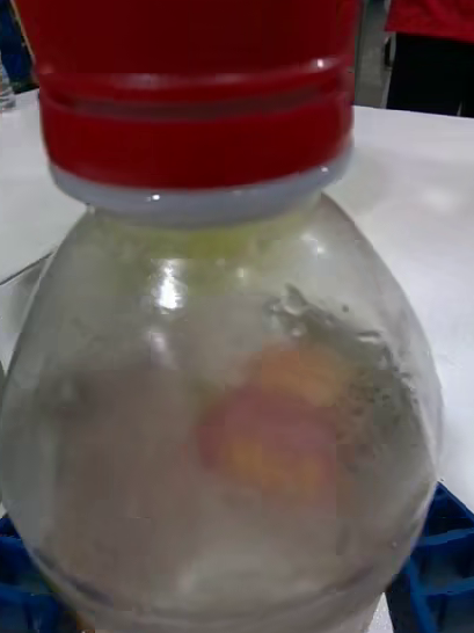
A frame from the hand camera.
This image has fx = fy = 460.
point (30, 126) observed depth - 72.4 centimetres.
distance point (1, 119) to point (457, 428) - 84.1 centimetres.
z offset point (460, 24) from point (457, 428) - 59.2 centimetres.
direct distance point (410, 93)–point (456, 182) - 61.1 centimetres.
point (66, 222) depth value - 44.3 centimetres.
